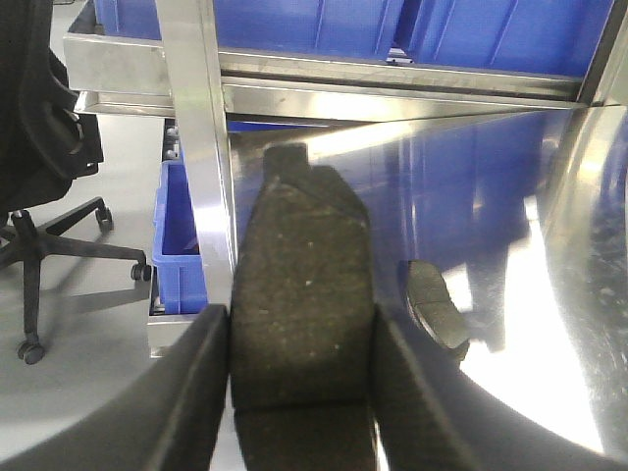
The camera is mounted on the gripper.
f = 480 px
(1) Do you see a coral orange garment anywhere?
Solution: Nope
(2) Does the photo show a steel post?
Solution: Yep
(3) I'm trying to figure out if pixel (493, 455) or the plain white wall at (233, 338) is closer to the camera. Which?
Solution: No plain white wall in view
